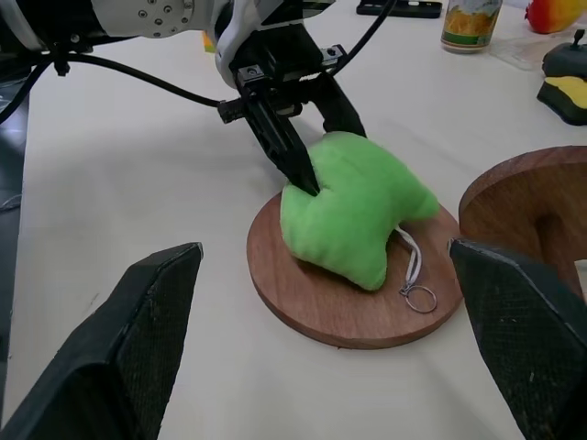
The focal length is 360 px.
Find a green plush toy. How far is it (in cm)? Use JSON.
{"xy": [337, 229], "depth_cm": 19.6}
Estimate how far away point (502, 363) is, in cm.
7.9
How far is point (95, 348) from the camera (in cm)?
5.8
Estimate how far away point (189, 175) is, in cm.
30.5
